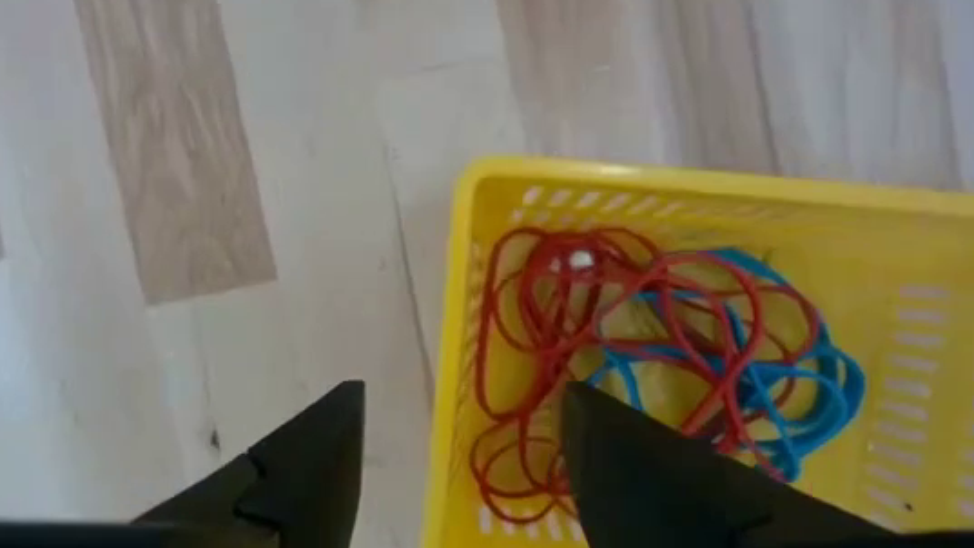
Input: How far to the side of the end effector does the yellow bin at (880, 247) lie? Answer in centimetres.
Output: Approximately 13.3 centimetres to the right.
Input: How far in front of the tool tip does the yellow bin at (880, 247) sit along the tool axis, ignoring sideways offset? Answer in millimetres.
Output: Estimated 78 millimetres.
